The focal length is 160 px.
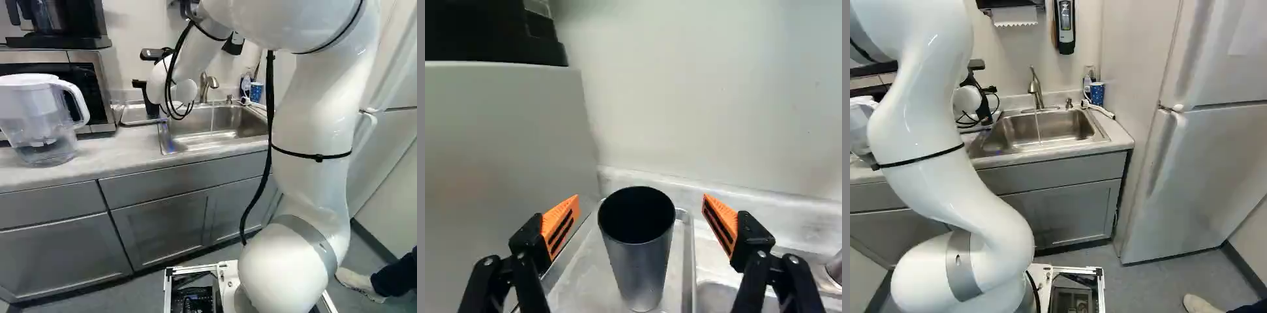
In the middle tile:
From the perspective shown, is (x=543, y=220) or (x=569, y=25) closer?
(x=543, y=220)

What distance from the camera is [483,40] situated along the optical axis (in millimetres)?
150

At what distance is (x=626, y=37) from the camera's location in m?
0.287

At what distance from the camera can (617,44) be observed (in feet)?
0.978

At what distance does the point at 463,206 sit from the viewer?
14.6 cm

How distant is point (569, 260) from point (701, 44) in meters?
0.451

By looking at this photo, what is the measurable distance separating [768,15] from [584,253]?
50.6 centimetres

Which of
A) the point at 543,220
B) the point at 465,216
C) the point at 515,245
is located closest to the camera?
the point at 515,245

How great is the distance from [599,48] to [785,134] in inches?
15.14

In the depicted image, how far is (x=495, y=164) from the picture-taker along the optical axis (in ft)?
0.548

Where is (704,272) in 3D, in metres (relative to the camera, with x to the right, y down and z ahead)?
(0.116, 0.196, 0.276)

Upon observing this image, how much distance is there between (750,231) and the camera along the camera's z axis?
10.3cm

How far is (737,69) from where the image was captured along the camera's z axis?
0.258m

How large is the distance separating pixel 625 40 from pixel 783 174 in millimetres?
400

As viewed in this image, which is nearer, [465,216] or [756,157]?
[465,216]

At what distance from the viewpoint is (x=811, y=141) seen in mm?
266

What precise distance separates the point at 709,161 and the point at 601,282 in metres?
0.308

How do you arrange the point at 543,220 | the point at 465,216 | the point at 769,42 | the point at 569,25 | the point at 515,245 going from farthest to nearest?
the point at 569,25 > the point at 769,42 > the point at 465,216 > the point at 543,220 > the point at 515,245

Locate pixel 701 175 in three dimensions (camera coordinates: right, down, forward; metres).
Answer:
(0.142, 0.031, 0.358)

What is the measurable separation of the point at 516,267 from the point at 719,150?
344 mm

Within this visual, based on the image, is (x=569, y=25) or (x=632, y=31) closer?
(x=632, y=31)

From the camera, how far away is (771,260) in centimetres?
10.1

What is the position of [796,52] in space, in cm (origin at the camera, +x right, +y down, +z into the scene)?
(23.5, -16.6, 22.5)
